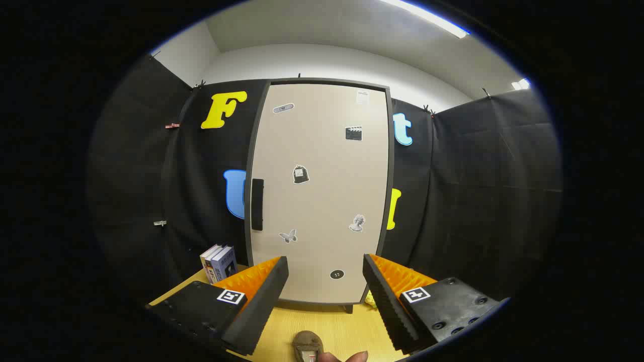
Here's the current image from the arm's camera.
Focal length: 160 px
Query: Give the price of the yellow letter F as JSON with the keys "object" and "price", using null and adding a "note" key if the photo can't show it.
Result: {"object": "yellow letter F", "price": null, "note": "The price can't be told from the photo."}
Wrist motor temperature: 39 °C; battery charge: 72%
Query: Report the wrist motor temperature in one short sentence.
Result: The wrist motor temperature is 39 °C.
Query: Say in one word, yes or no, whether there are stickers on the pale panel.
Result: Yes
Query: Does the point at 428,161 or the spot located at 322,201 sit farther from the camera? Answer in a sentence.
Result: Given the point at 428,161 and the spot located at 322,201, the farther one from the lens is the point at 428,161.
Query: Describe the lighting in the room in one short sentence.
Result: The room is lit by bright ceiling lights, though the black curtains look dark.
